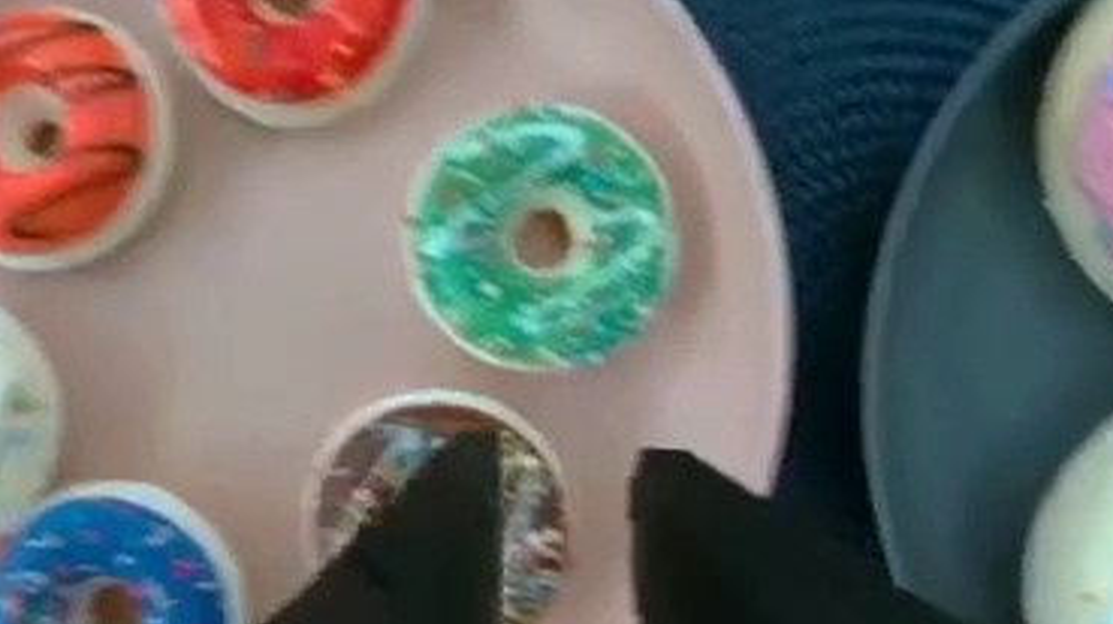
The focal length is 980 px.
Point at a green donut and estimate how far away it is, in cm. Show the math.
Pixel: (544, 161)
Endpoints: (405, 236), (677, 236)
Span in pixels = 677 − 405 = 272 px
Physical span ≈ 4.8 cm
Depth = focal length × physical span ÷ span in pixels = 980 × 4.8 ÷ 272 = 17.3 cm
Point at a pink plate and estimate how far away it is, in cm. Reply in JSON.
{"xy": [242, 327], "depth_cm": 18.2}
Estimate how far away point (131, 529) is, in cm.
16.4
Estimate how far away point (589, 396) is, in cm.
18.5
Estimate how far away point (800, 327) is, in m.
0.193
